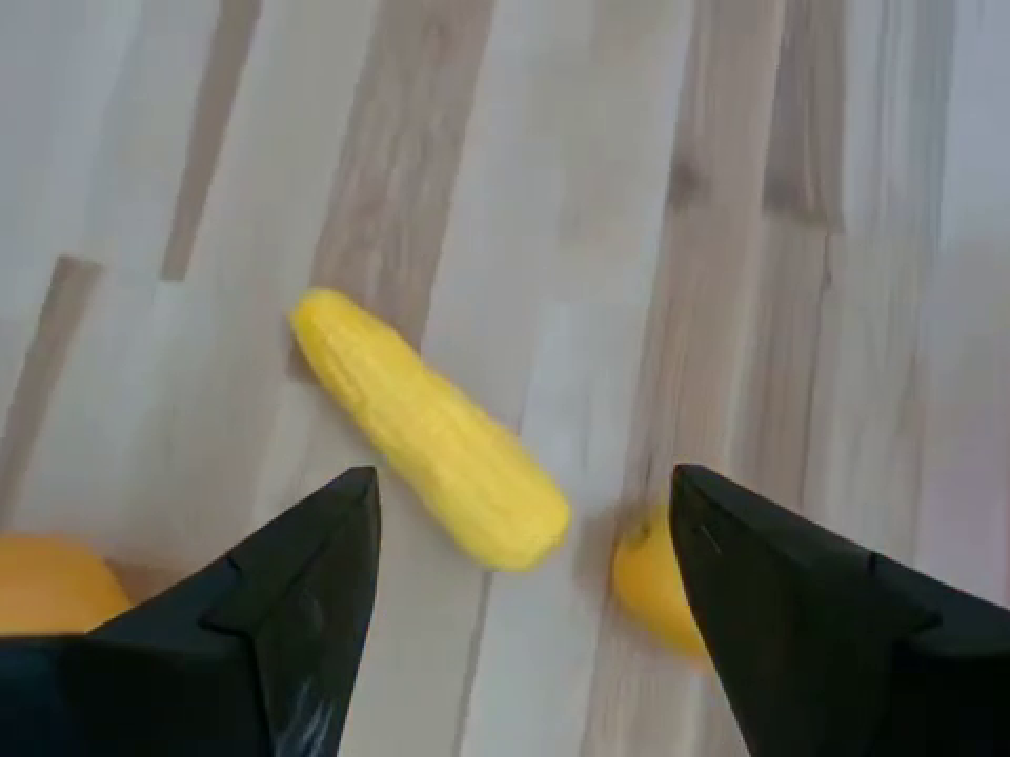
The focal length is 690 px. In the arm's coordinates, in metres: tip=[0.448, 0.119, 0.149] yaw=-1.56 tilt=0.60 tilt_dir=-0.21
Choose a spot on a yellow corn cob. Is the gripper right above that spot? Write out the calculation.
Yellow corn cob: pixel (457, 455)
Where the gripper would land: (443, 517)
Error right in the image ~ 0.003 m
Error up in the image ~ 0.019 m
Image right, in the arm's axes = (cos(yaw), sin(yaw)) = (cos(-1.56), sin(-1.56)) = (0.011, -1.000)
Image up, in the arm's axes = (-sin(yaw), cos(yaw)) = (1.000, 0.011)
Move = error right * image right + error up * image up = 0.003 * (0.011, -1.000) + 0.019 * (1.000, 0.011) = (0.019, -0.003) m
Goal = tip + move = (0.448, 0.119) + (0.019, -0.003) = (0.467, 0.116) m
Distance to move = sqrt(0.019**2 + (-0.003)**2) = 0.019 m
Lined up (within 0.02 m)? 0.019 < 0.02, so yes
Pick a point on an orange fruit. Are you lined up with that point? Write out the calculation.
Orange fruit: pixel (17, 585)
Where the gripper would land: (443, 517)
Error right in the image ~ -0.118 m
Error up in the image ~ -0.021 m
Image right, in the arm's axes = (cos(yaw), sin(yaw)) = (cos(-1.56), sin(-1.56)) = (0.011, -1.000)
Image up, in the arm's axes = (-sin(yaw), cos(yaw)) = (1.000, 0.011)
Move = error right * image right + error up * image up = -0.118 * (0.011, -1.000) + (-0.021) * (1.000, 0.011) = (-0.022, 0.118) m
Goal = tip + move = (0.448, 0.119) + (-0.022, 0.118) = (0.426, 0.237) m
Distance to move = sqrt((-0.022)**2 + 0.118**2) = 0.120 m
Lined up (within 0.02 m)? 0.120 >= 0.02, so no
